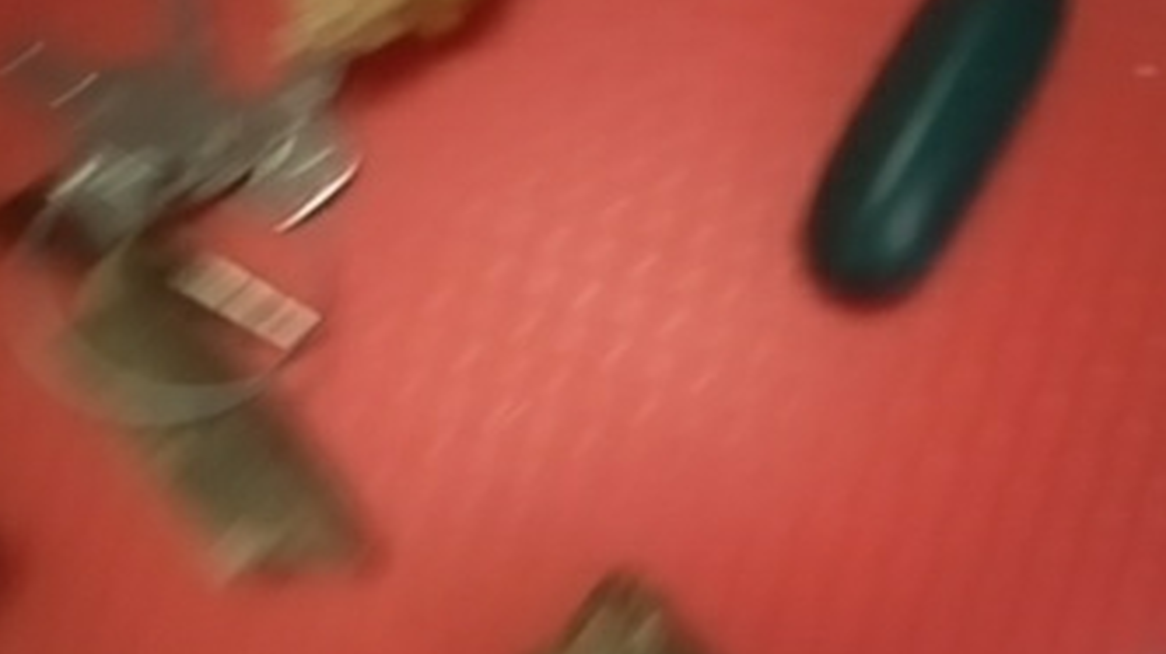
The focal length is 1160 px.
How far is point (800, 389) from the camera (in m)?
0.225
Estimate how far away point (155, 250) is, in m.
0.220
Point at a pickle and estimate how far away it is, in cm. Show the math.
Position in the image: (936, 113)
Edge pixels: (872, 80), (1000, 152)
Size in pixels = √((1000 - 872)² + (152 - 80)²) = 147 px
Physical size ≈ 2.8 cm
Depth = focal length · physical size / size in pixels = 1160 · 2.8 / 147 = 22.1 cm
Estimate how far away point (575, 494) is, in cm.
22.2
